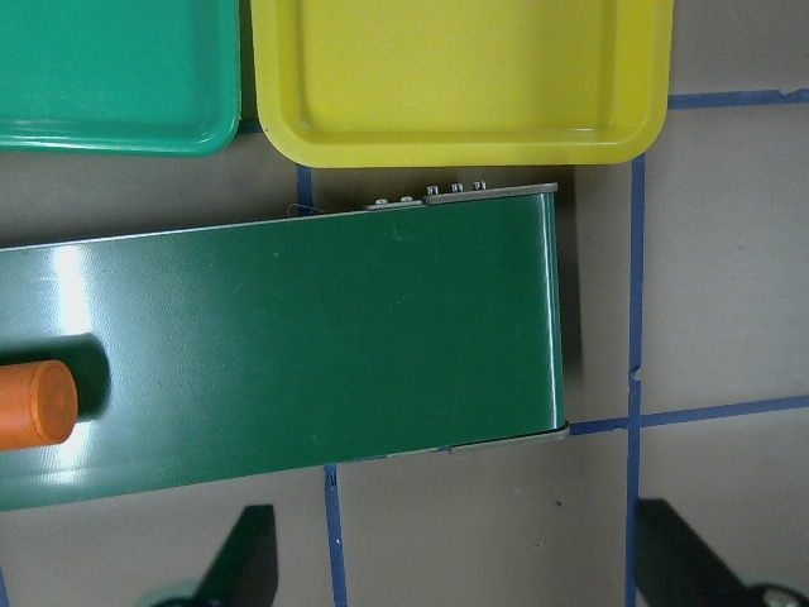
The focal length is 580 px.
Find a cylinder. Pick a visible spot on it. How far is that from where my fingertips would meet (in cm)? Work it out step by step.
Where the fingertips would meet: at (451, 519), depth ≈ 16.0 cm
Cylinder: at (38, 391), depth ≈ 30.4 cm
Forward = object depth − fingertip depth = 30.4 − 16.0 = 14.4 cm
Right of the fingertips ≈ -20.6 cm
Down from the fingertips ≈ -1.2 cm
Distance = √(forward² + right² + down²) = √(14.4² + (-20.6)² + (-1.2)²) = 25.2 cm
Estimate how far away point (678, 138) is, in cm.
42.1
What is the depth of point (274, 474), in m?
0.43
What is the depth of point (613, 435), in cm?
45.9
